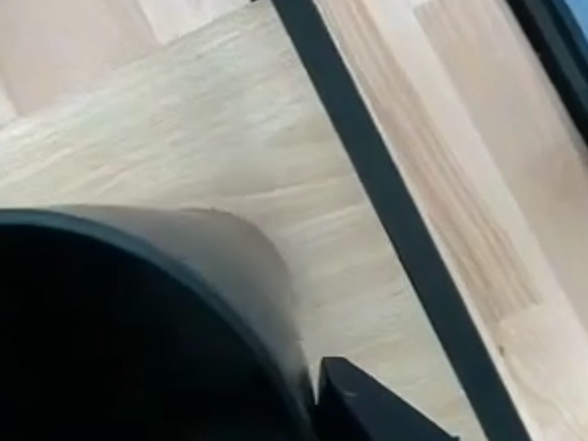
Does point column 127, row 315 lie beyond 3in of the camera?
Yep

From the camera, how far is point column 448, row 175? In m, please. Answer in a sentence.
Point column 448, row 175 is at a depth of 0.382m.

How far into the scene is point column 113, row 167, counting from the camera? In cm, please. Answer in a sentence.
The camera is separated from point column 113, row 167 by 23.8cm.

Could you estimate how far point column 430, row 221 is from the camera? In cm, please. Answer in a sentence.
The distance between the lens and point column 430, row 221 is 37.6cm.

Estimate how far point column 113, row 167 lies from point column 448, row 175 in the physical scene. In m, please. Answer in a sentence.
Point column 448, row 175 and point column 113, row 167 sit about 0.211m from each other.

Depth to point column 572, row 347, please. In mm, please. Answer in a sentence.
The estimated depth of point column 572, row 347 from the camera is 362mm.

